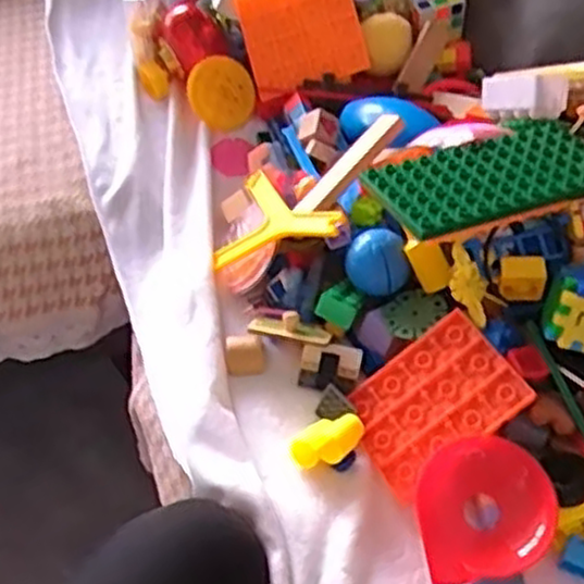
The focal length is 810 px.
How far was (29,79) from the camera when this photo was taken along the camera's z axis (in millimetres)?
951

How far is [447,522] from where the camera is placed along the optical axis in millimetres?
568

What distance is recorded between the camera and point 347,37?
2.831 feet

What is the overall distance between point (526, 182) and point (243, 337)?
0.262 meters

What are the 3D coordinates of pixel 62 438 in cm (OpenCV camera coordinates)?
(-31.6, 20.2, 111.2)

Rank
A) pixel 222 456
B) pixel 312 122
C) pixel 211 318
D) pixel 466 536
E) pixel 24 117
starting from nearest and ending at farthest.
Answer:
pixel 466 536 → pixel 222 456 → pixel 211 318 → pixel 312 122 → pixel 24 117

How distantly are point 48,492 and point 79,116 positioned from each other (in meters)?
0.490

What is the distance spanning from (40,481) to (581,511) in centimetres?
72.8

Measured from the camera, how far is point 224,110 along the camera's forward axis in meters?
0.885

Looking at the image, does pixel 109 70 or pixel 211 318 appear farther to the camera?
pixel 109 70

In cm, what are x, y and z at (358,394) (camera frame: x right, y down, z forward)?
(5.2, 8.1, 65.4)

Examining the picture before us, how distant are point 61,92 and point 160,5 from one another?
152 mm

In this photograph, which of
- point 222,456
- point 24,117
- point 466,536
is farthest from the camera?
point 24,117

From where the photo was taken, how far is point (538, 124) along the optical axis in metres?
0.704

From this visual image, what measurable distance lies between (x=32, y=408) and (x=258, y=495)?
0.640 meters

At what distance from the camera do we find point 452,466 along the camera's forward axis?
584mm

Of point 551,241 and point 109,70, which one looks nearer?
point 551,241

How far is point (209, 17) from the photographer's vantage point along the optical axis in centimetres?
91.5

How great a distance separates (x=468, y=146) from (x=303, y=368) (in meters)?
0.227

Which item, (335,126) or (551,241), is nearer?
(551,241)

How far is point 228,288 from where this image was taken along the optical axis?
73.0cm

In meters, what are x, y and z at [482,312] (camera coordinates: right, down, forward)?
(0.148, 0.016, 0.640)

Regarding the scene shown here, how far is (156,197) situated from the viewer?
2.682ft
